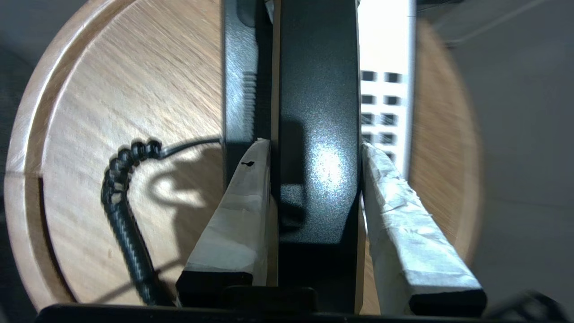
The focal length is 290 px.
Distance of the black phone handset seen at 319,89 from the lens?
10.0 cm
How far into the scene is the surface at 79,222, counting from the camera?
21.5 cm
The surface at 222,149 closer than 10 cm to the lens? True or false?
False
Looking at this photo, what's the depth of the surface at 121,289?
22.3 cm
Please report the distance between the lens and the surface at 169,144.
23.7 cm
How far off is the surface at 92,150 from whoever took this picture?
22.0 cm
